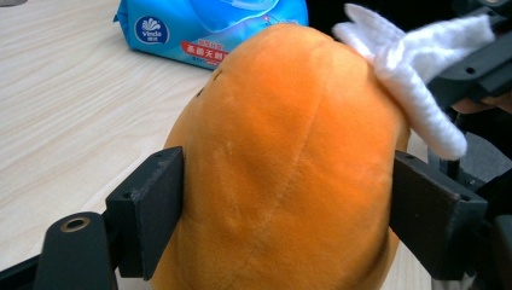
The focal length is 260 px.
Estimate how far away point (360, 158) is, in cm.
7.5
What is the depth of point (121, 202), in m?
0.062
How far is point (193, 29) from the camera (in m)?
0.262
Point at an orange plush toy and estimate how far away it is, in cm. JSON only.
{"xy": [284, 169], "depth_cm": 7.1}
